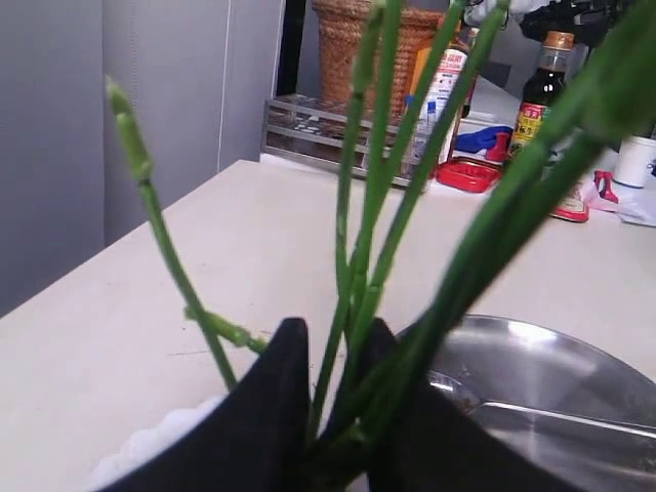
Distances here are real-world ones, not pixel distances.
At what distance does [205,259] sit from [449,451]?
15.42 inches

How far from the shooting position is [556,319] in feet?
1.393

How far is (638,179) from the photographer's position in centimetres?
83.5

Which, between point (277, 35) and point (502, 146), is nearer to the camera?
point (502, 146)

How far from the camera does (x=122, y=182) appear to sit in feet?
3.446

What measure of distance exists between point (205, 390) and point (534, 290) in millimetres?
314

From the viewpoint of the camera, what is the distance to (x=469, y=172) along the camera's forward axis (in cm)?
74.6

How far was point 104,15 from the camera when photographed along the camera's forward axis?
2.936 ft

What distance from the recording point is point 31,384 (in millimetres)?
285

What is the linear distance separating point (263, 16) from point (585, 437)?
1.644 metres

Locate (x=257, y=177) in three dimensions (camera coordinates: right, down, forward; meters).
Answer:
(-0.089, -0.059, 0.655)

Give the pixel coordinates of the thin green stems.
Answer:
(359, 276)

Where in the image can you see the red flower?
(359, 240)

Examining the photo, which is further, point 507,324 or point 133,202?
point 133,202

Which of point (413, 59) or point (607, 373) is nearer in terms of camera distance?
point (607, 373)

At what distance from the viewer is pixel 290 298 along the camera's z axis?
0.399 meters

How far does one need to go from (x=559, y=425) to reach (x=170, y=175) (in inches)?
44.13

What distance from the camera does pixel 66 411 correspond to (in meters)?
0.271

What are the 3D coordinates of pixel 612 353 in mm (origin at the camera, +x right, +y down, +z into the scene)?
(219, 99, 390)
